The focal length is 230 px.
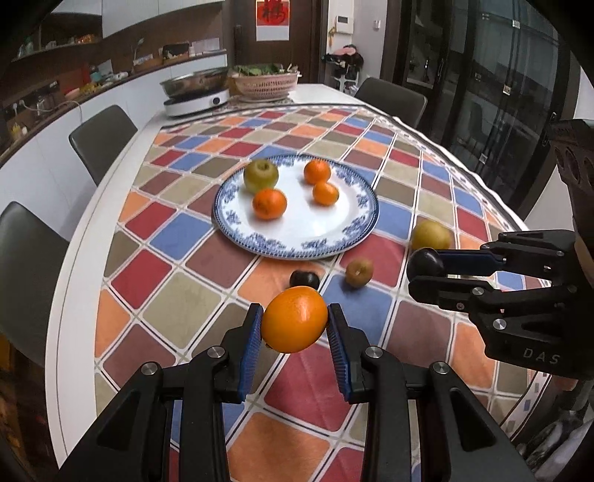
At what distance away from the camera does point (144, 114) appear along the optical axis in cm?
131.0

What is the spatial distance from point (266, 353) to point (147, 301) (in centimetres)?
13.9

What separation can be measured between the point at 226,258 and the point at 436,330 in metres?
0.234

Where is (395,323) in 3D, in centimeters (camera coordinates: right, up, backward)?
(9.6, -6.8, -19.4)

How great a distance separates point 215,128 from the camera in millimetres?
499

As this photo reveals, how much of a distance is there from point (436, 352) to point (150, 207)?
414 mm

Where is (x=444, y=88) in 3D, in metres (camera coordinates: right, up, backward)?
(1.028, 1.123, -1.005)

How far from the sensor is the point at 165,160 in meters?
0.398

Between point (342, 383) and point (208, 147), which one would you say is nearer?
point (342, 383)

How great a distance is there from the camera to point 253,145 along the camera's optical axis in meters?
0.419

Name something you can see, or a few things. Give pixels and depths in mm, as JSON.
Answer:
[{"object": "green apple", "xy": [261, 175], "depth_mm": 277}, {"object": "orange", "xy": [295, 319], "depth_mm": 102}]

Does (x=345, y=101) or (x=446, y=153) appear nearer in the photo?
(x=446, y=153)

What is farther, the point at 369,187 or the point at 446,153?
the point at 446,153

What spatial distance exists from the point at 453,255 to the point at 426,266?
0.026 meters

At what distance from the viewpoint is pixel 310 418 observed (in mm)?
143

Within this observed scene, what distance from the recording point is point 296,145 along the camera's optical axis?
0.419 metres

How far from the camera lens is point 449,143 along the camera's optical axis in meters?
1.150

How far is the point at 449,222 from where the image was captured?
29.0 cm
